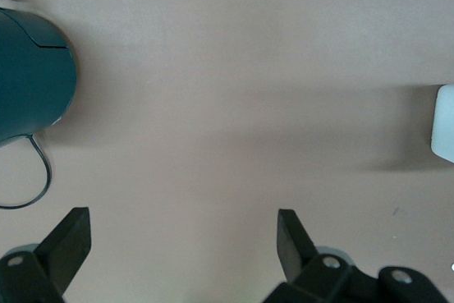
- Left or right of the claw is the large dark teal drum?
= left
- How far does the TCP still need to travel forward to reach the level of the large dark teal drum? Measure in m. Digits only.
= 0.244
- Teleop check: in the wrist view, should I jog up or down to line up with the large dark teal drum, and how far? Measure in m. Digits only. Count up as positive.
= 0.082
